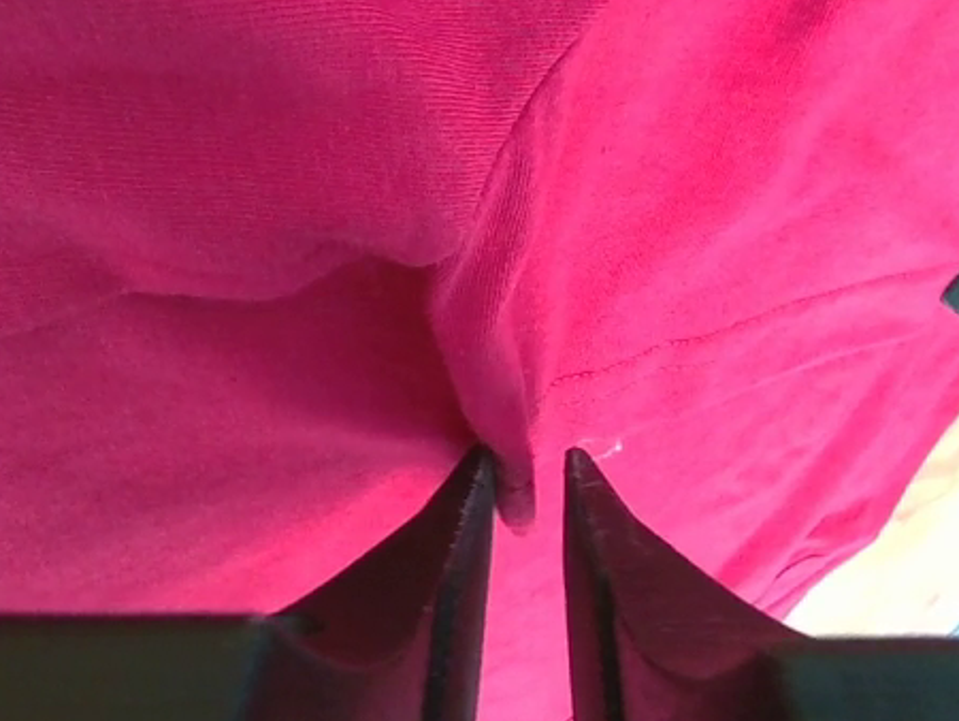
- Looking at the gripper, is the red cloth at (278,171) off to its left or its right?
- Left, that's it.
